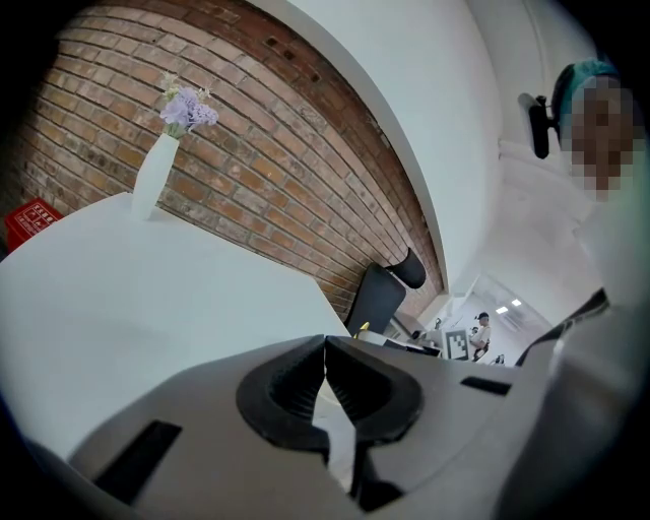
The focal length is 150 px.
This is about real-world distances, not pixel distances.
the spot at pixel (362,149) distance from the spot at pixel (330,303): 845 millimeters
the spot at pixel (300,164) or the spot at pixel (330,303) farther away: The spot at pixel (330,303)
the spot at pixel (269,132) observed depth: 381 millimeters
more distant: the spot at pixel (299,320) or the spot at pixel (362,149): The spot at pixel (362,149)
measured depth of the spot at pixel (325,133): 450 millimeters
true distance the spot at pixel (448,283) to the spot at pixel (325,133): 2283 millimeters
